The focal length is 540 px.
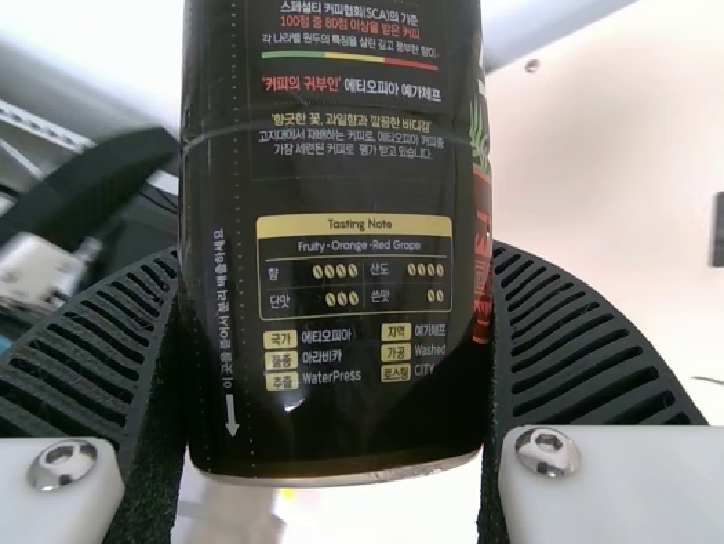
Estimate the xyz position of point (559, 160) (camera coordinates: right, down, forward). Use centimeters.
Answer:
(17.2, -9.7, 46.1)

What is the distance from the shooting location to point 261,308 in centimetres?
8.5

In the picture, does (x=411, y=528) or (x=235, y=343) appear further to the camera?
(x=411, y=528)

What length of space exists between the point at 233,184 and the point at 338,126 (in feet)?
0.062

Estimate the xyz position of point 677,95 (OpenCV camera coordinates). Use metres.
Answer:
(0.233, -0.130, 0.384)

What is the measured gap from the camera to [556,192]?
0.452m

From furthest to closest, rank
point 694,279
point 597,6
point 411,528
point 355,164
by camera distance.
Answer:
point 597,6 → point 411,528 → point 694,279 → point 355,164

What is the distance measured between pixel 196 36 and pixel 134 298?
0.048 meters

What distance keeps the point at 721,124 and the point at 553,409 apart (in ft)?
1.202

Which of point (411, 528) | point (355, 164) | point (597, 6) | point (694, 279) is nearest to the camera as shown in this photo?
point (355, 164)

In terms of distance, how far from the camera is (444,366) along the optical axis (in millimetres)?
90

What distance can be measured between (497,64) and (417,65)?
60.6 cm

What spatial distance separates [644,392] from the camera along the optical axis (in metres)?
0.076

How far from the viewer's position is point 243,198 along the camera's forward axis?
86mm

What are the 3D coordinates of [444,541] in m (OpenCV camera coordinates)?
(0.065, 0.210, 0.423)

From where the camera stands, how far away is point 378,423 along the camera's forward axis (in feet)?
0.282

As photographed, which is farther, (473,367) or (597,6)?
(597,6)

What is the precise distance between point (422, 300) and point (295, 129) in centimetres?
3.4

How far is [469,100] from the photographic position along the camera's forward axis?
9.5 cm

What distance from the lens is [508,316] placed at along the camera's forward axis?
9.6 cm

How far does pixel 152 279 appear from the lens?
0.106m

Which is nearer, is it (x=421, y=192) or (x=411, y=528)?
(x=421, y=192)
